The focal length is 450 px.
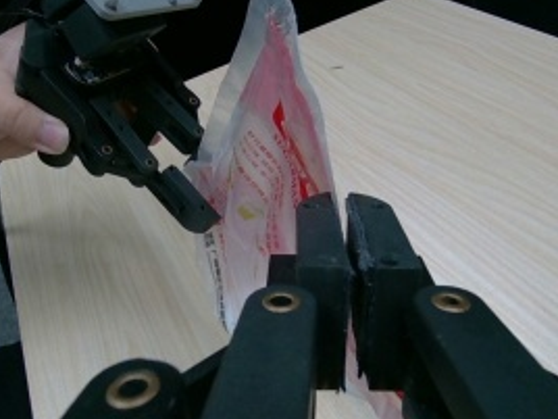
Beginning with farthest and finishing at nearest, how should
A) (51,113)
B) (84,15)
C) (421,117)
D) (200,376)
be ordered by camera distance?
(421,117), (51,113), (84,15), (200,376)

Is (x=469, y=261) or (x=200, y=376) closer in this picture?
(x=200, y=376)

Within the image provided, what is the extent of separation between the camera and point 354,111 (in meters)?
0.452

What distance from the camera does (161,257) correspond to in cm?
36.0

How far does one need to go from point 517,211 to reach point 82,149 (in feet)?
0.969

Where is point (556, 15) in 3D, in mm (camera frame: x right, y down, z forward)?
(872, -607, 1357)

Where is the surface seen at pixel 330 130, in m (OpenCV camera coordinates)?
(0.050, -0.077, 0.436)

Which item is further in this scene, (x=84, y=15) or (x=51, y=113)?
(x=51, y=113)

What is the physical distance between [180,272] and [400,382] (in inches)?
11.20

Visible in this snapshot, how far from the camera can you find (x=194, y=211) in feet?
0.803

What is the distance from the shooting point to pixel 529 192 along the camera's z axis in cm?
33.9

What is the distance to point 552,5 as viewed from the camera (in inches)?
52.83

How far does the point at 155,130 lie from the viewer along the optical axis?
0.941ft

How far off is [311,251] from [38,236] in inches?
15.25

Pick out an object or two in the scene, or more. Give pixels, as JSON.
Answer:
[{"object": "pouch", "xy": [261, 151]}]

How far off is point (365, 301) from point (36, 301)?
34.2 cm

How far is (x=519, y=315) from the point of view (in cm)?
27.3

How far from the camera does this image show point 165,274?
0.348m
